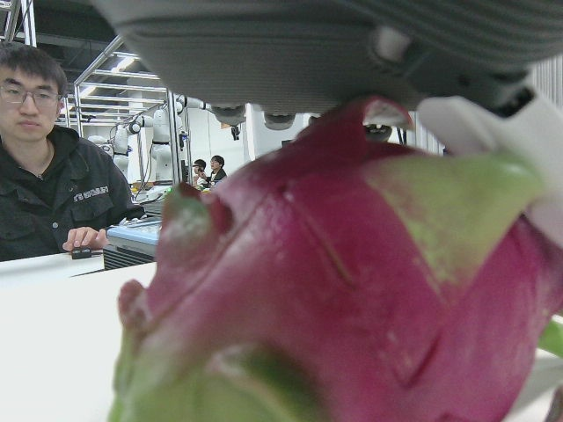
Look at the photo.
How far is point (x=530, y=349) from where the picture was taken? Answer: Around 8.5 centimeters.
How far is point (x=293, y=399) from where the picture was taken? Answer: Around 7.2 centimeters.
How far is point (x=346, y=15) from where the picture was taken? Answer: Around 7.1 centimeters.
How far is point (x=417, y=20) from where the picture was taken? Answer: Around 6.3 centimeters.
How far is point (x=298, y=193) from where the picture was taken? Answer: Around 8.0 centimeters.
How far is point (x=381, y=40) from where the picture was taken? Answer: Around 7.5 centimeters.
